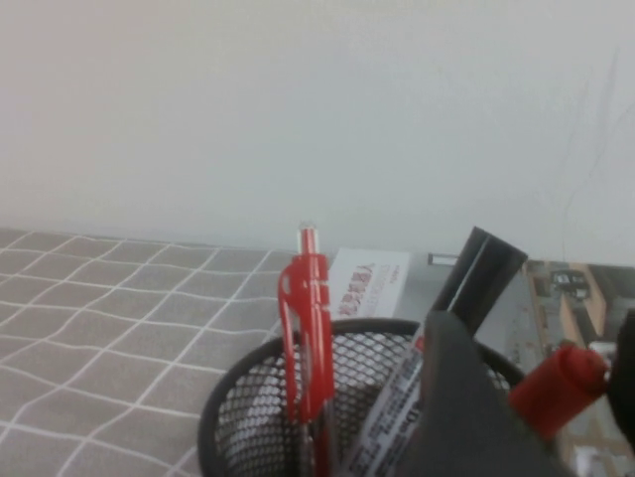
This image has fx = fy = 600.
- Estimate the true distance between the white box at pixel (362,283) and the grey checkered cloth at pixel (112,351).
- 16.4cm
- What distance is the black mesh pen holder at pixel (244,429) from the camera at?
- 17.9cm
